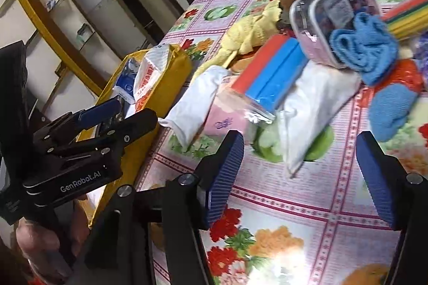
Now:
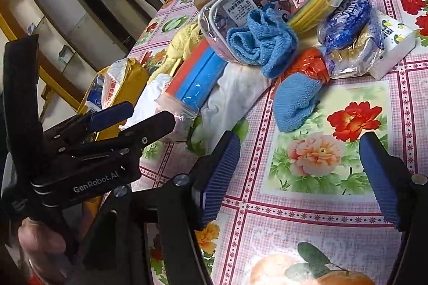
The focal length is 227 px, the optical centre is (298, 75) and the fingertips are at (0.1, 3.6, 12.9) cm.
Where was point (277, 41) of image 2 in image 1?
[384, 50]
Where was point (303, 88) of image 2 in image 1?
[404, 99]
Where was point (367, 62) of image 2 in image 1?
out of view
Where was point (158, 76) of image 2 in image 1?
[210, 67]
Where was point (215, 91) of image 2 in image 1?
[293, 93]
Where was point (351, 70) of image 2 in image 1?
out of view
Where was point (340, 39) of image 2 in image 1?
out of view
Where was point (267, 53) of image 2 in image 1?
[374, 60]
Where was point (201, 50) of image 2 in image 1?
[276, 46]
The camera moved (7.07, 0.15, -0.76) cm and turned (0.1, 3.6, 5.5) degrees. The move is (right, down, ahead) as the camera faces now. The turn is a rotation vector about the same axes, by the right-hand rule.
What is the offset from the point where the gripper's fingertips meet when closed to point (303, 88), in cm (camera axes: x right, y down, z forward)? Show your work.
Match in image 1: (404, 99)
Lens distortion: too large to triangulate
Depth ~ 17.6 cm
Right of the camera = (x - centre x) * depth / focal length = (303 - 298) * 17.6 / 227 = 0.4 cm
Down from the camera = (y - centre y) * depth / focal length = (88 - 75) * 17.6 / 227 = 1.0 cm
Offset = (right, down, depth) - fingertips = (0.4, 1.0, 17.6) - (0.1, 3.6, 12.9) = (0.3, -2.6, 4.7) cm
Is that point where the fingertips would close? no
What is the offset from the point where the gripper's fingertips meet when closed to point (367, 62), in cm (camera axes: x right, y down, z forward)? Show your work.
Match in image 1: out of view, so can't triangulate
Depth ~ 16.2 cm
Right of the camera ~ 5.1 cm
Down from the camera ~ -0.9 cm
Offset = (right, down, depth) - fingertips = (5.1, -0.9, 16.2) - (0.1, 3.6, 12.9) = (5.0, -4.5, 3.3) cm
Is that point where the fingertips would close? no
